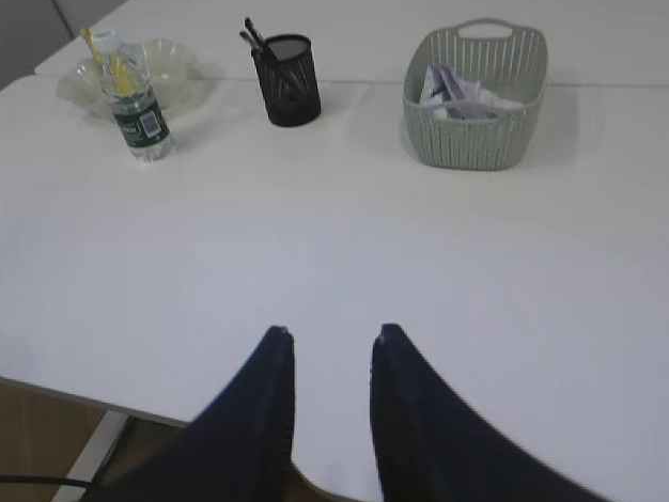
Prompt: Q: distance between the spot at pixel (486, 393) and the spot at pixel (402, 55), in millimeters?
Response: 610 mm

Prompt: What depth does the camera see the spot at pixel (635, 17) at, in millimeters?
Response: 819 mm

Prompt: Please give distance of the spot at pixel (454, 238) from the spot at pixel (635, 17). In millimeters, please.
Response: 570 mm

